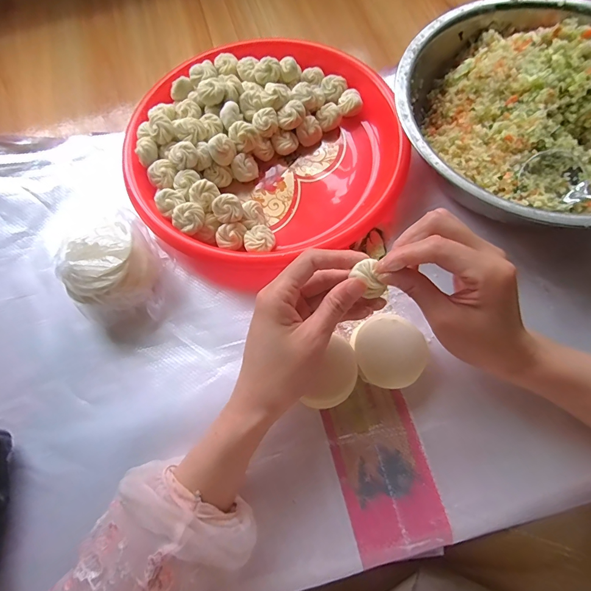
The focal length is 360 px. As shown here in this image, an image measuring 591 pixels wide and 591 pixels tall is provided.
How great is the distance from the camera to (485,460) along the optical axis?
0.990 feet

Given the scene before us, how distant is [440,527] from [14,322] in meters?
0.428

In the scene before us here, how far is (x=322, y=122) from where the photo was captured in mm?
415

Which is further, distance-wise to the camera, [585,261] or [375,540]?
[585,261]

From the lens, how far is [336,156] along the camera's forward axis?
1.350ft

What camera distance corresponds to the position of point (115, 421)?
0.317 meters

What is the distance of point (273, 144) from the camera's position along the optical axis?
0.406 metres

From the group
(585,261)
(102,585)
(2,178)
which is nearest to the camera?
(102,585)

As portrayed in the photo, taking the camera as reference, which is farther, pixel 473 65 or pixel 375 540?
pixel 473 65

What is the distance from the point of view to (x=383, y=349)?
311mm

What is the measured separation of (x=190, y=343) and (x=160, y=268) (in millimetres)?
81

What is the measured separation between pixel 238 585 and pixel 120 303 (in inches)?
9.53

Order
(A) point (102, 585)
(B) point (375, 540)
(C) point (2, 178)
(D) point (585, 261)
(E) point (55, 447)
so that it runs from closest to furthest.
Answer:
(A) point (102, 585) → (B) point (375, 540) → (E) point (55, 447) → (D) point (585, 261) → (C) point (2, 178)

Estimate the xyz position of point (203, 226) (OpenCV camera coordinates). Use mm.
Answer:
(-92, -68, 359)

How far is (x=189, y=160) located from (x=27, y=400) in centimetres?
27.5

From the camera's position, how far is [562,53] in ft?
1.155

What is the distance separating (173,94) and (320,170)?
19.2cm

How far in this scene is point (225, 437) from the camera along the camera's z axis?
24.0cm

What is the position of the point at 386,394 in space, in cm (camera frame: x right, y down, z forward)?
(8.0, 8.7, 31.8)

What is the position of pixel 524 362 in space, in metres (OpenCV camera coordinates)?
(0.167, 0.049, 0.263)

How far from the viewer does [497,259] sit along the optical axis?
233 millimetres

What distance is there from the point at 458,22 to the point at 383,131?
0.135 m
